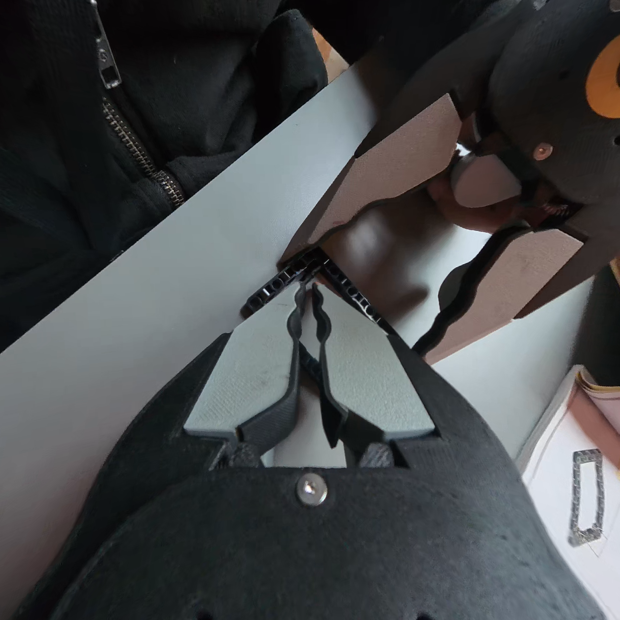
In this picture, how far from the camera is the point at (170,216)? Roughly is fine.

About 6 inches.

What's the depth of the point at (515,359) in this frame? Roughly is fine.

About 8 inches.

Using depth, how far is the point at (93,113) from the point at (410,168)? Roughly is fine.

About 5 inches.

What's the camera depth reading for the point at (407,273)? Roughly is fine.

About 7 inches.

Determine whether the point at (410,168) is located at a distance greater than 10 inches from the camera.

No.

Order the point at (180,204) and the point at (93,113) by distance to the camera: which is closest?

The point at (93,113).

